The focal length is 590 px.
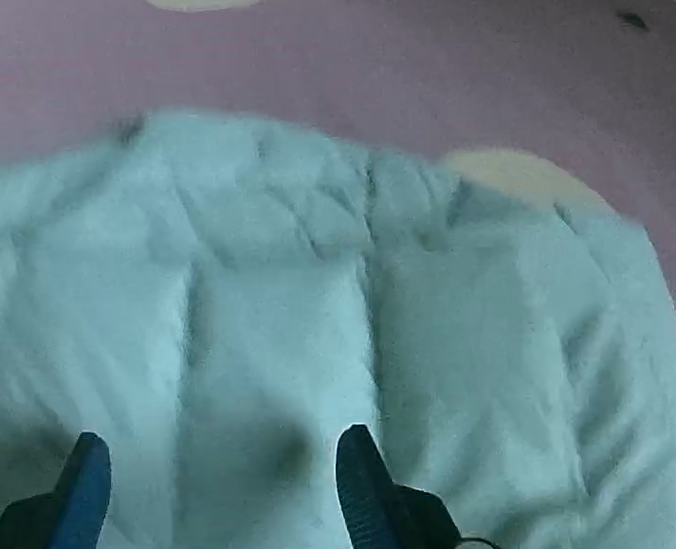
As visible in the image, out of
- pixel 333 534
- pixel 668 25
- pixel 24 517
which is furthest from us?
pixel 668 25

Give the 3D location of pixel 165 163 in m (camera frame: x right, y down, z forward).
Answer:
(-0.071, -0.047, 0.233)

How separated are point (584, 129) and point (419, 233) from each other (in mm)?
168

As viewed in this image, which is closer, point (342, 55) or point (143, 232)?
point (143, 232)

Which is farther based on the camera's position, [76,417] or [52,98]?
[52,98]

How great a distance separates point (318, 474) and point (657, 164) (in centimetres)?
28.6

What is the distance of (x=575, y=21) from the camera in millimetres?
445

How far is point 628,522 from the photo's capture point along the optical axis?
0.135 metres

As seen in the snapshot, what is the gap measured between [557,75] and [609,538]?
0.318 metres

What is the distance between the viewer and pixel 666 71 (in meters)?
0.413

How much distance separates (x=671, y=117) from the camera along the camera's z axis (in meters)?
0.357

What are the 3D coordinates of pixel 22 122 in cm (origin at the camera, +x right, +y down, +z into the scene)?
(-16.5, -8.4, 27.1)

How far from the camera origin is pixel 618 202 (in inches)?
10.99

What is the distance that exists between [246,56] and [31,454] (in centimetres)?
26.3

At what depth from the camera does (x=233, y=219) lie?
8.69 inches

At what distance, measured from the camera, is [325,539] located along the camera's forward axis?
134mm

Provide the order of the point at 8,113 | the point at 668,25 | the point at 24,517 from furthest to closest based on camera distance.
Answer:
the point at 668,25 → the point at 8,113 → the point at 24,517

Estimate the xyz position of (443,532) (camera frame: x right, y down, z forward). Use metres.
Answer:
(0.017, 0.039, 0.083)

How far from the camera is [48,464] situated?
144mm

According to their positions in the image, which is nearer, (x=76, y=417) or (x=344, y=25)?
(x=76, y=417)

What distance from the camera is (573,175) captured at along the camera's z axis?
28.8 cm

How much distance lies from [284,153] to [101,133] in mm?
99

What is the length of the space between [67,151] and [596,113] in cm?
31.0
